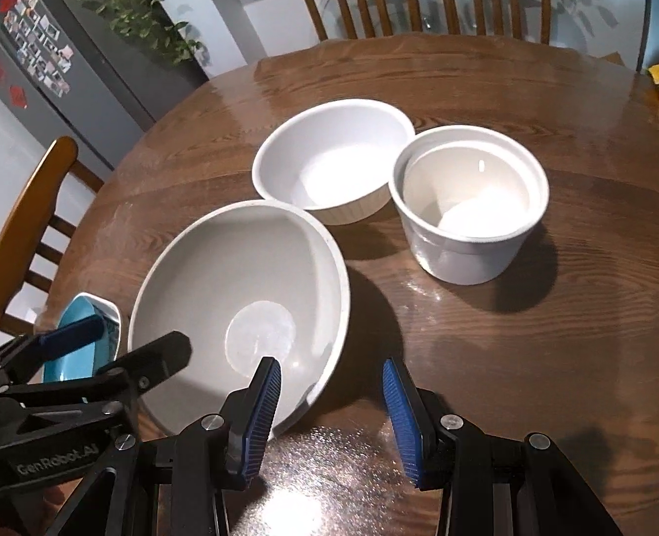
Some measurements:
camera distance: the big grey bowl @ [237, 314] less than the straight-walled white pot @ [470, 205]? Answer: nope
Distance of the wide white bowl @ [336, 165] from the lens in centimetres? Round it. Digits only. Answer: 24
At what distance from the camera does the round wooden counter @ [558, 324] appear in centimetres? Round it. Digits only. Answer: 14
